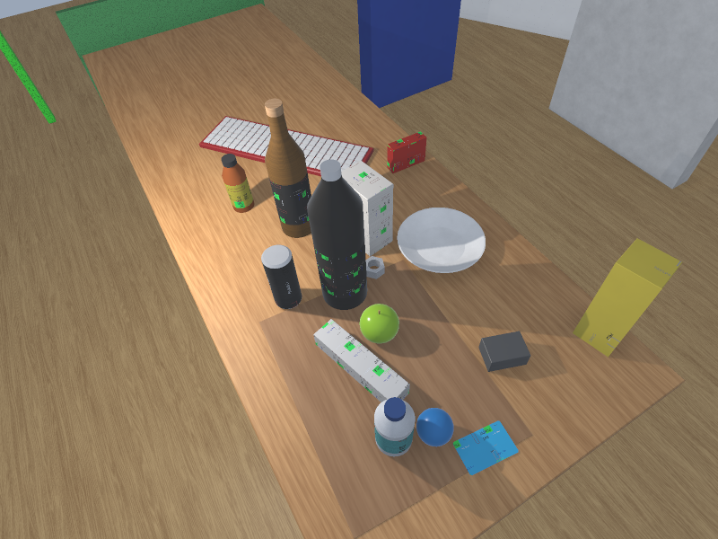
What is the depth value of the keyboard seen at column 258, row 138? (in cm) Leave out the unit.

121.7

Is the card seen at column 485, row 447 nearer to the point the photo was taken from than the box seen at column 406, row 152? Reply YES or NO.

YES.

Any idea how far the bottle seen at column 338, row 238 is from the box seen at column 406, row 152? (in cm) Leave out the unit.

45.1

how far between the keyboard seen at column 258, row 138 and the card seen at column 485, row 447
(in cm) Leave out the unit.

90.6

The bottle seen at column 338, row 238 and the spot at pixel column 48, row 315: which is further from the camera?

spot at pixel column 48, row 315

Which is farther from the spot the photo was taken from, the spot at pixel column 261, row 79 or the spot at pixel column 593, row 310?

spot at pixel column 261, row 79

What depth does the camera see the spot at pixel column 196, row 464 at? (in cm) Leave out the unit.

156.8

what's the real distance the spot at pixel column 48, row 315 to the spot at pixel column 261, row 79
(in cm) Leave out the unit.

137.2

